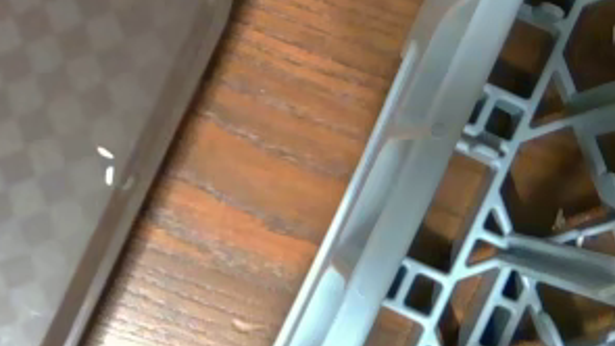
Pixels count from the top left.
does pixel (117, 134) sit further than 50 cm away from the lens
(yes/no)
no

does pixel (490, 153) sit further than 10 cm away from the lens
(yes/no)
yes

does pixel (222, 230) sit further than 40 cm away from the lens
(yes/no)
no

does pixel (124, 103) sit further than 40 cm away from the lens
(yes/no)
no

